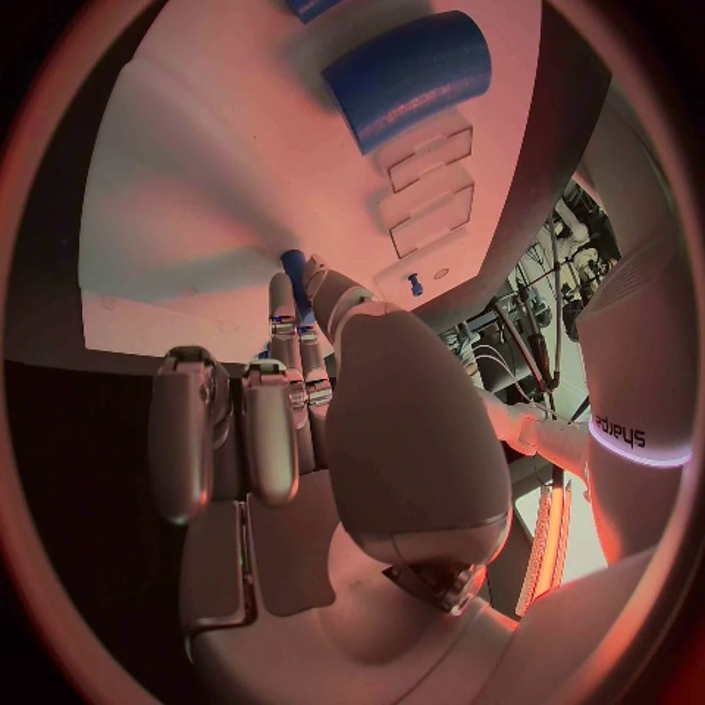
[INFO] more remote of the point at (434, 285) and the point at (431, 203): point at (434, 285)
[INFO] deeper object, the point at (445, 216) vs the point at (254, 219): point at (445, 216)
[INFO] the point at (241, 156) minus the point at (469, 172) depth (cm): -4.3
